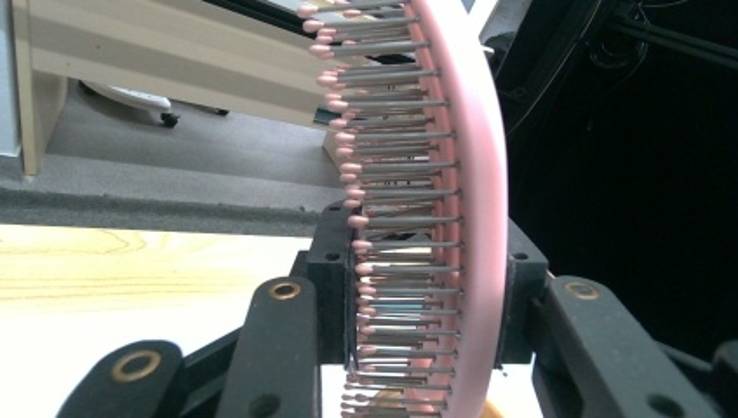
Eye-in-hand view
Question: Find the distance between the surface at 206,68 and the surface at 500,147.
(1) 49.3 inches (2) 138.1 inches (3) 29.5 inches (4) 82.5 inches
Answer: (1)

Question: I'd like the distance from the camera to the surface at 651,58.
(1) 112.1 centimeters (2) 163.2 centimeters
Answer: (1)

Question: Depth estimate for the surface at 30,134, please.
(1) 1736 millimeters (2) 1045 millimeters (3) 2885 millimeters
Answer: (2)

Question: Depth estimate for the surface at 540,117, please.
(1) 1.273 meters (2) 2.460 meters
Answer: (1)

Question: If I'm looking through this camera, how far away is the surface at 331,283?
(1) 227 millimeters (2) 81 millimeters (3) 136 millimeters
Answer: (2)

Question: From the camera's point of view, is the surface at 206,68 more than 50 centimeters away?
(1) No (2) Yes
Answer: (2)

